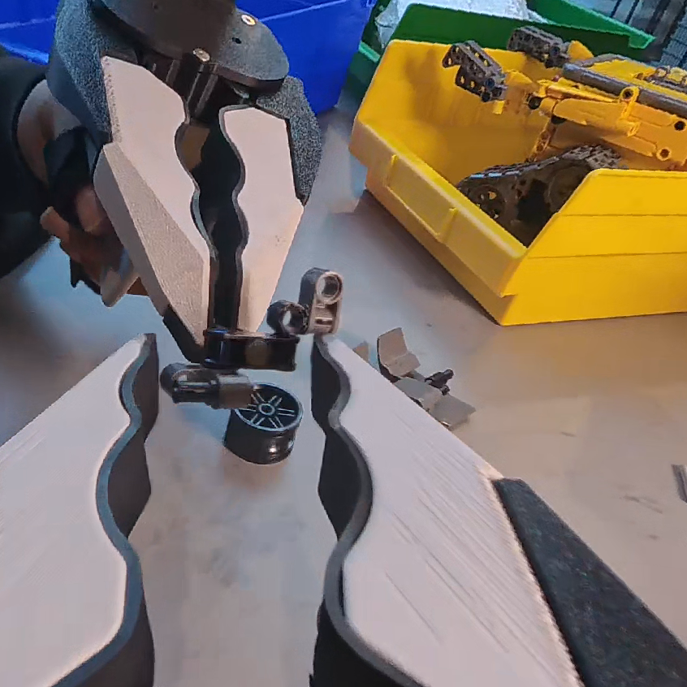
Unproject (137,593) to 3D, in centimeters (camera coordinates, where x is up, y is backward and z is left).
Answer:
(-2.9, -7.1, 2.4)

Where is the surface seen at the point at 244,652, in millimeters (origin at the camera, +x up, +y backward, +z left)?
(-101, -201, 34)

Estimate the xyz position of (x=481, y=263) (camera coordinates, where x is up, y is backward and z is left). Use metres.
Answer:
(0.042, -0.397, -0.073)

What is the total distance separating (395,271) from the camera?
0.440 metres

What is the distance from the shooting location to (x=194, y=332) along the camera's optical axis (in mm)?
161

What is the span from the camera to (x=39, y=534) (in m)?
0.077

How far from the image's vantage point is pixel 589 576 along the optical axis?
0.082 meters

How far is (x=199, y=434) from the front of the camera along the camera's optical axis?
27.6 cm

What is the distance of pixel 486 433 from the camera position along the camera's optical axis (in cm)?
32.9

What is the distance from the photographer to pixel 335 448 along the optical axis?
0.344 ft

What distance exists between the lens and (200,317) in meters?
0.162

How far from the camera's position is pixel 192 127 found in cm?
23.2
